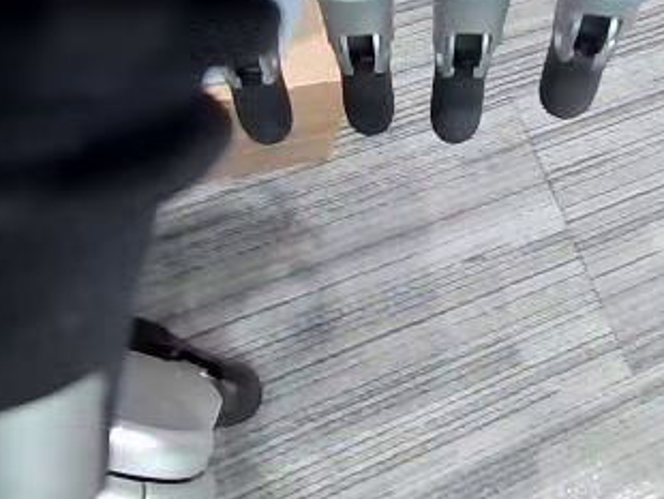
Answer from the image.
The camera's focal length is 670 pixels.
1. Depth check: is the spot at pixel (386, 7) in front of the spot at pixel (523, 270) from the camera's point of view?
Yes.
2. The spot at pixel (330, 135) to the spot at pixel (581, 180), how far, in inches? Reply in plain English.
Measured point to point, the spot at pixel (330, 135) and the spot at pixel (581, 180) are 10.2 inches apart.
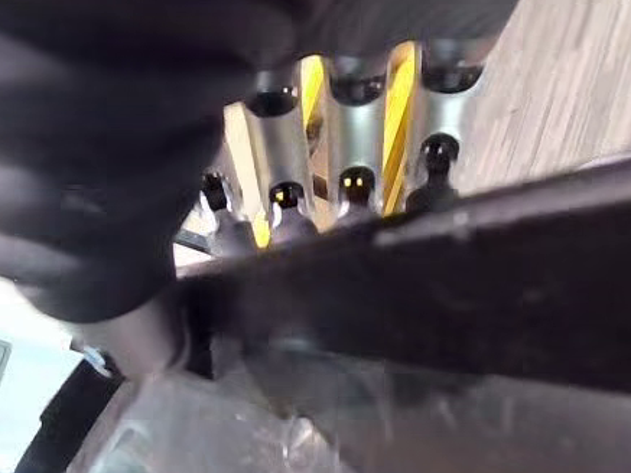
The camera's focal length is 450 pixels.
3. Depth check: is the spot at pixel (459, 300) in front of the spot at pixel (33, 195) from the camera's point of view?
No.
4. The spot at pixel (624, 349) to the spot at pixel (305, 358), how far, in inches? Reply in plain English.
Measured point to point, the spot at pixel (624, 349) and the spot at pixel (305, 358) are 2.6 inches apart.
